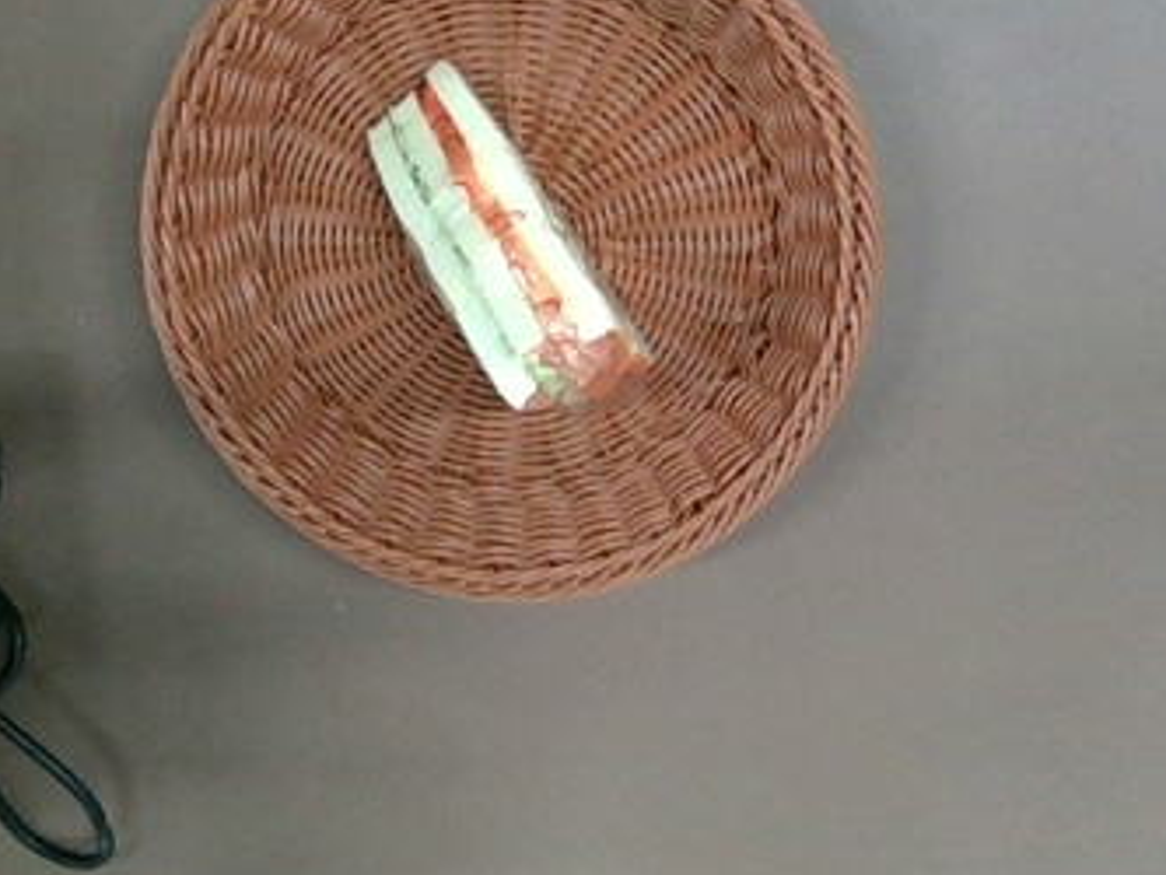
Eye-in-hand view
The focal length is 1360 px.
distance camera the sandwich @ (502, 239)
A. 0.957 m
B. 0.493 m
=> B
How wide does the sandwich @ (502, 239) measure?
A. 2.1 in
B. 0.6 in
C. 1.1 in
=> A
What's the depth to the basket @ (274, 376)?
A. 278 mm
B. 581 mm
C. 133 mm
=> B
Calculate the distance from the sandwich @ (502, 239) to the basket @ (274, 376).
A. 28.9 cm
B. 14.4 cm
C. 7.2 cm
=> B
